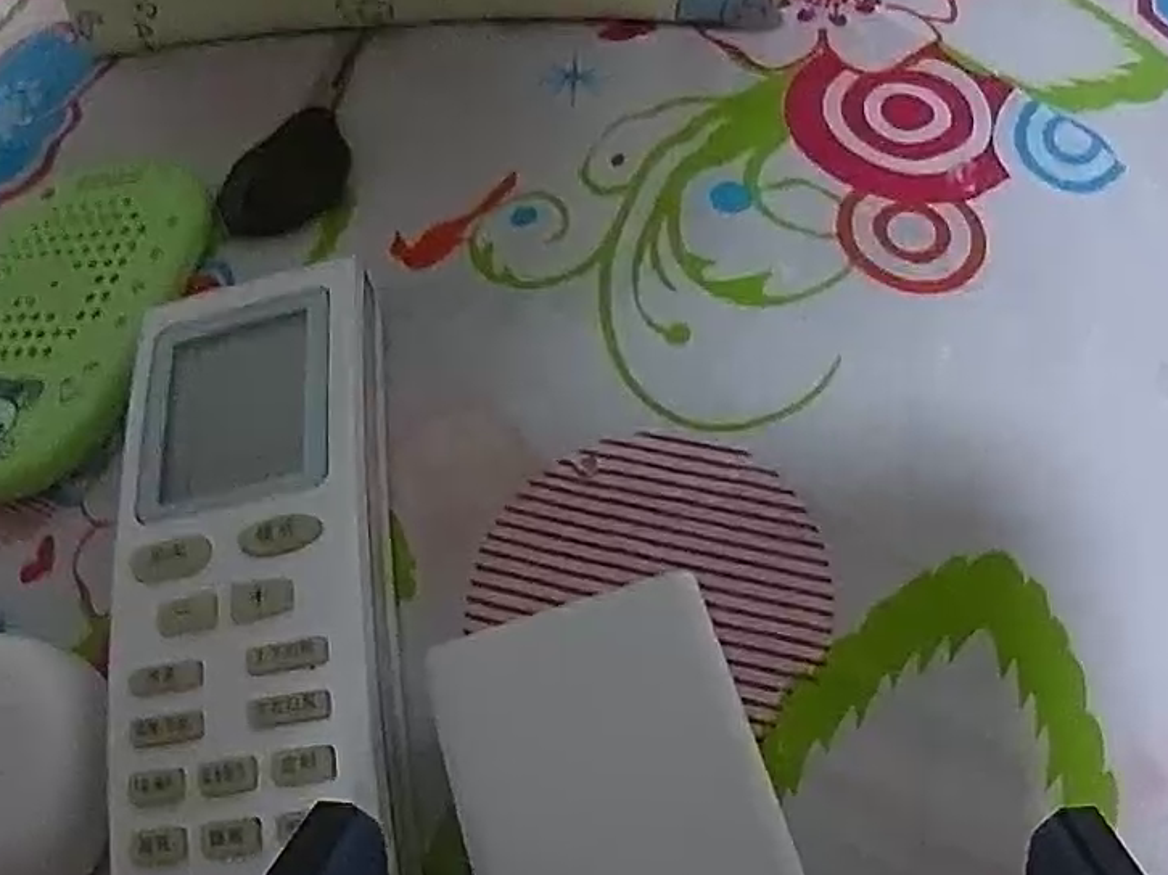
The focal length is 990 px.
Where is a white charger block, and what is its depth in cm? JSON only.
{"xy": [618, 777], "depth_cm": 11.9}
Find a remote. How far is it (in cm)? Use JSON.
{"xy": [253, 583], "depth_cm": 13.5}
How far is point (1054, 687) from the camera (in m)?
0.146
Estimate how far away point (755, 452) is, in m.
0.165
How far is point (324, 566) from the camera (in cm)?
13.7
